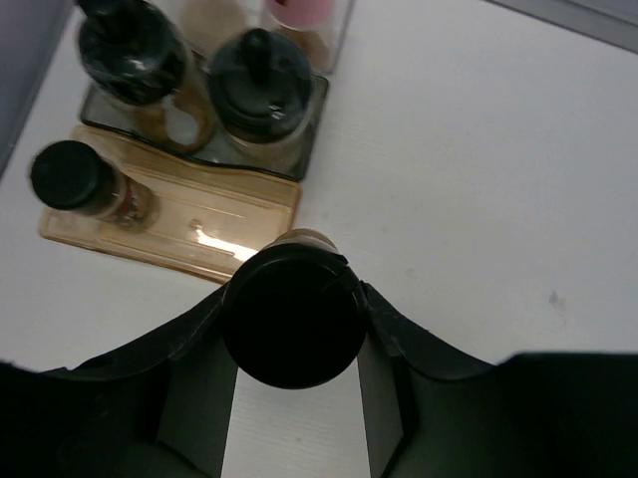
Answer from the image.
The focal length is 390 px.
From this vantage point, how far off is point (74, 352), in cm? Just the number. 30.6
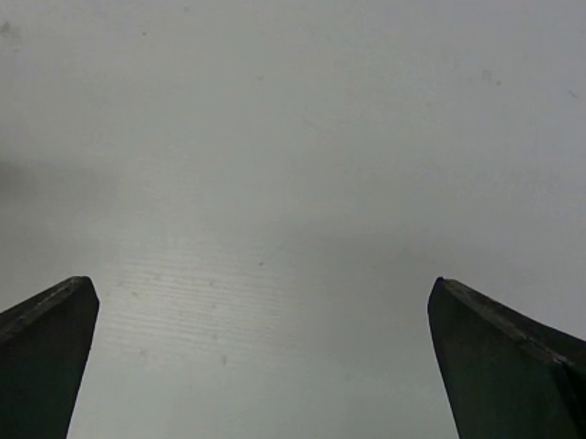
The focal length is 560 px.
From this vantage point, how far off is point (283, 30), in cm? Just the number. 42.9
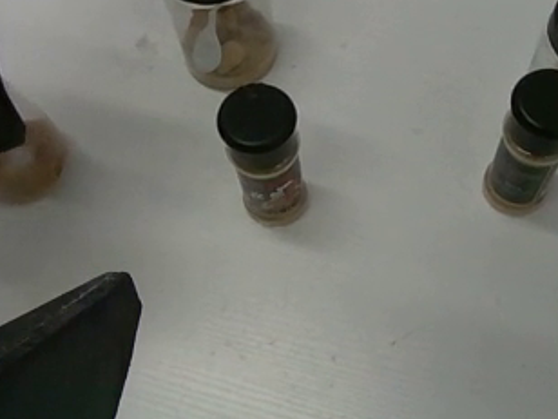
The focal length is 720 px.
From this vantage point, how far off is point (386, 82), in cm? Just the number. 48.1
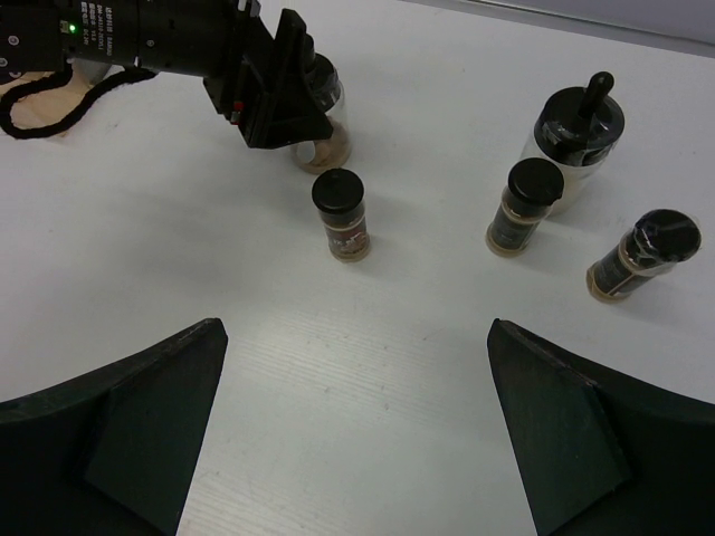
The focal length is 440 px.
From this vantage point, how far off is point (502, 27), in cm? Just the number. 52.3
